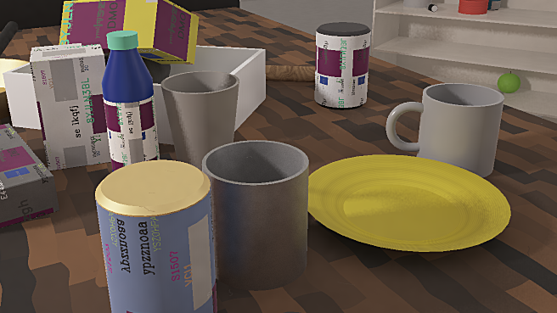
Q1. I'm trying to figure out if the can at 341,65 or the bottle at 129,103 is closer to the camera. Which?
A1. The bottle, by the look of it.

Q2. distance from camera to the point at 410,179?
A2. The camera is 59.9 cm from the point at 410,179.

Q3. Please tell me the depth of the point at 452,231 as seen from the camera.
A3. I'd estimate 51.4 cm.

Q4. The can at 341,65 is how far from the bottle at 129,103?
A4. Best guess: 33.0 cm.

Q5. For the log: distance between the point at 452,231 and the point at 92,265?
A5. They're about 30.8 cm apart.

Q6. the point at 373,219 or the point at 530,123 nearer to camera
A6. Pretty sure it's the point at 373,219.

